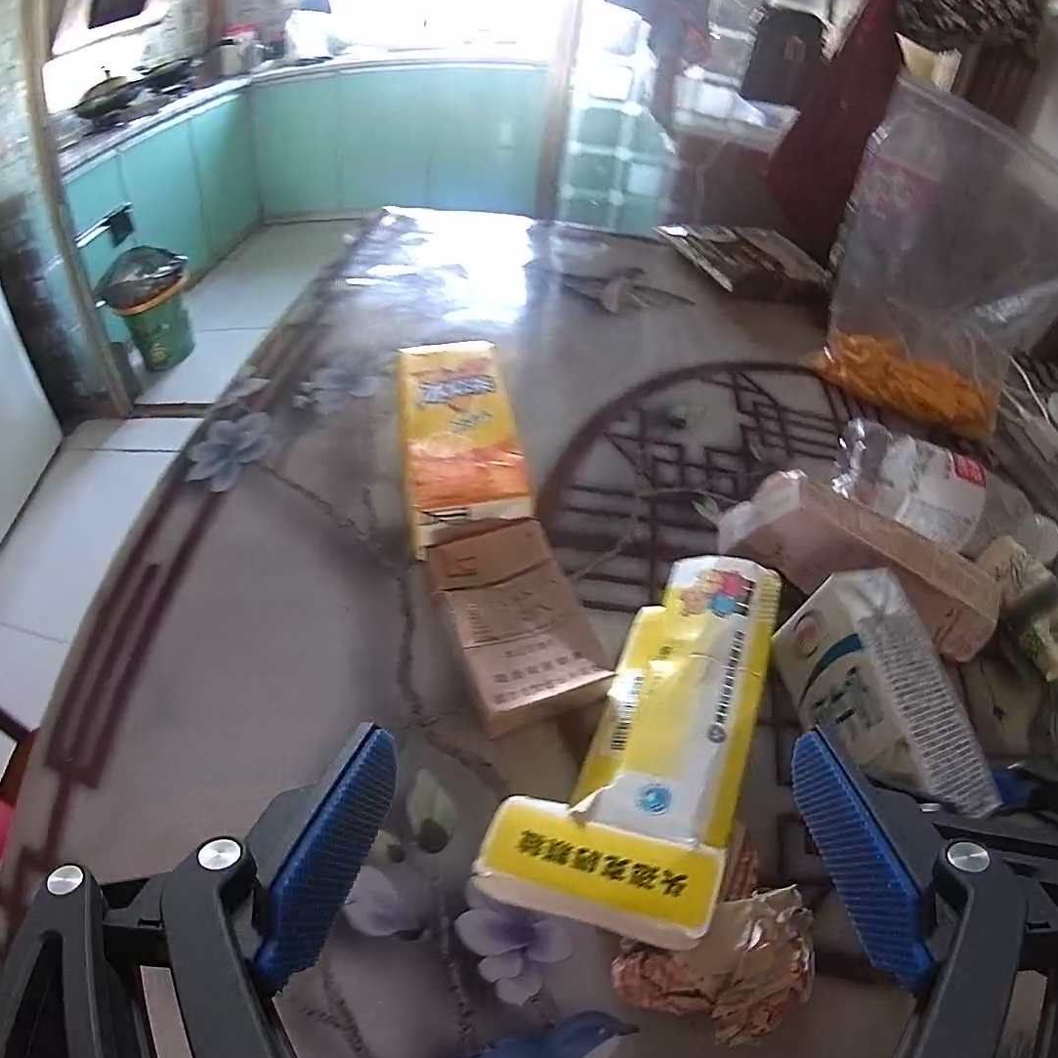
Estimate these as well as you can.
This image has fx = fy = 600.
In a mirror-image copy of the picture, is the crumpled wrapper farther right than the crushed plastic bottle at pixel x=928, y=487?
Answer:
yes
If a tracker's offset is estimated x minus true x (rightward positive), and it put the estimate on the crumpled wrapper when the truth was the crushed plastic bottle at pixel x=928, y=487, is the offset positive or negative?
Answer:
negative
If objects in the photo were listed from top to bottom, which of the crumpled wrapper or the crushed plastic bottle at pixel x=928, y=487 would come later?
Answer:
the crumpled wrapper
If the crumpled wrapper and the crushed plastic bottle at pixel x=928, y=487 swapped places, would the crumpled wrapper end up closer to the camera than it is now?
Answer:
no
